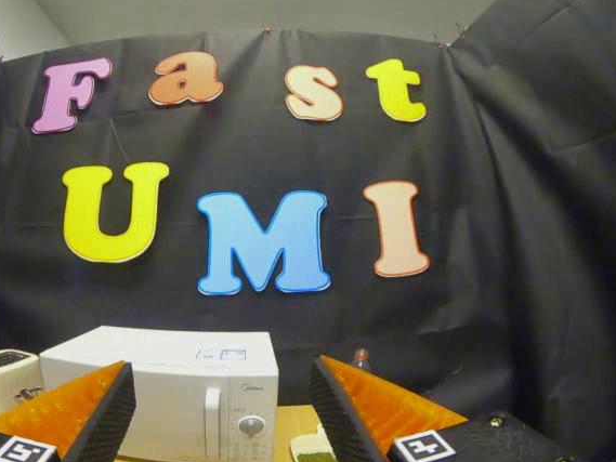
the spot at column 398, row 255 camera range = 96 centimeters.
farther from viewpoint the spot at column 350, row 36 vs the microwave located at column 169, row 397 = The spot at column 350, row 36.
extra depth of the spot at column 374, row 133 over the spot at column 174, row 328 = 22 centimeters.
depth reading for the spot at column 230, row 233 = 88 centimeters.
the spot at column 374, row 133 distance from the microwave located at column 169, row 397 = 95 centimeters.
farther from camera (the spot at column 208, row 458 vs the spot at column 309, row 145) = The spot at column 309, row 145.
